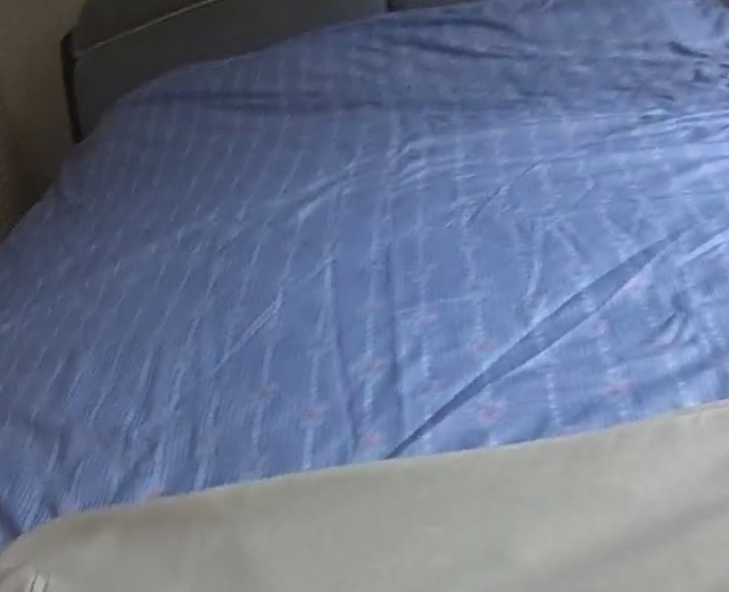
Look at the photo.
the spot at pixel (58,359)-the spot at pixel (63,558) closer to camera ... the spot at pixel (63,558)
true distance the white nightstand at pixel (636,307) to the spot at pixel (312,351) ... not in view
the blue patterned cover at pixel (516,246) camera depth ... 732 millimeters
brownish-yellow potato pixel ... no brownish-yellow potato in this image
